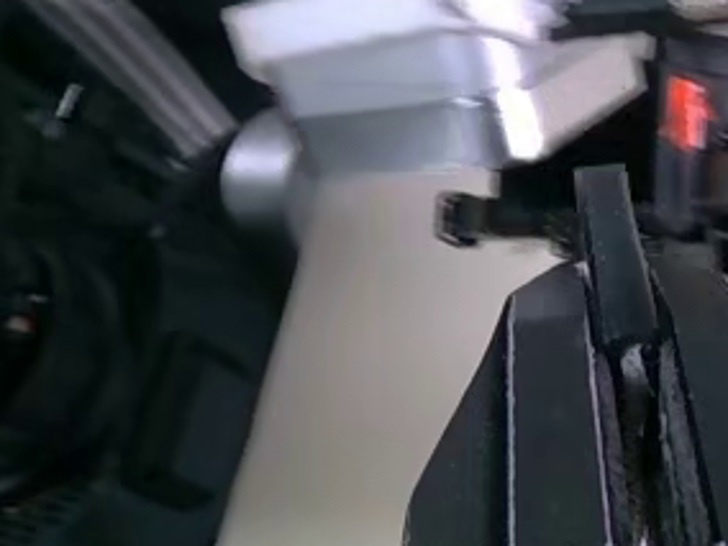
* **deeper object, point (503, 442) vs point (649, 114):** point (649, 114)
* **measured depth of point (665, 334):** 77 millimeters
* **point (706, 149) depth (from camera):** 161 millimeters
* **which nearer point (583, 511) or point (19, 537):** point (583, 511)
* **measured depth of point (634, 262):** 84 millimeters
